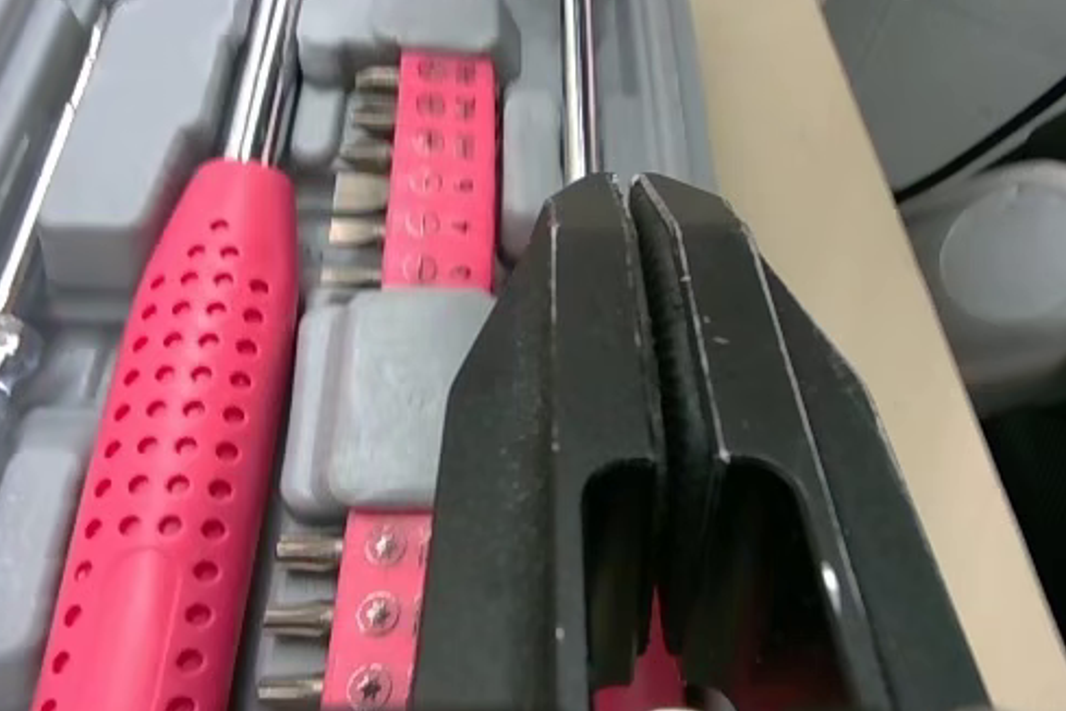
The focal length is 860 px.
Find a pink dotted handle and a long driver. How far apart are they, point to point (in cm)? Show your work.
Pink dotted handle: pixel (166, 463), depth: about 10.1 cm
Long driver: pixel (574, 3), depth: about 15.6 cm
Difference in the image plane: about 8.5 cm
Depth difference = 15.6 - 10.1 = 5.5 cm
Straight-line distance = sqrt(difference in the image plane^2 + depth difference^2) = sqrt(8.5^2 + 5.5^2) = 10.1 cm
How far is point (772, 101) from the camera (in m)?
0.185
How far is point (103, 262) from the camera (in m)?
0.122
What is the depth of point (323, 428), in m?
0.109
